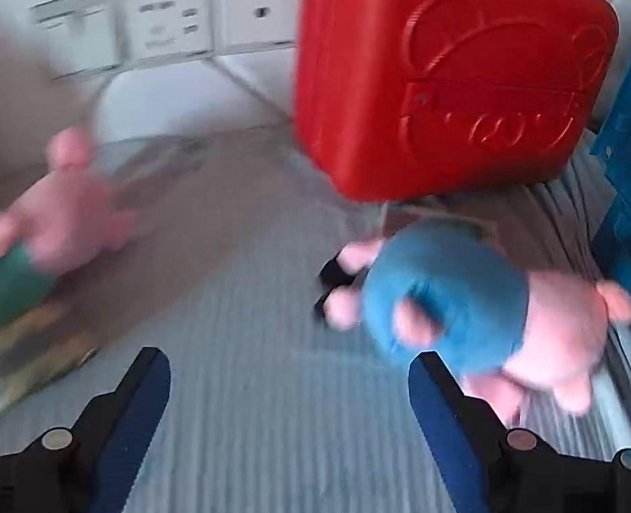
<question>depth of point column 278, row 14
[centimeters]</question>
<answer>It's about 34.7 centimeters away.</answer>
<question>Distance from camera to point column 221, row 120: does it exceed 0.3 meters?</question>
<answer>Yes.</answer>
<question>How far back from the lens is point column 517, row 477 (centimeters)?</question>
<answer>Roughly 6.8 centimeters from the viewpoint.</answer>
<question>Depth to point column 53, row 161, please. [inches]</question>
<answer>10.1 inches.</answer>
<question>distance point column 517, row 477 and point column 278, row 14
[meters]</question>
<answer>Around 0.395 meters.</answer>
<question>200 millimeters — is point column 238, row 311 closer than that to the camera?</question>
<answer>No.</answer>
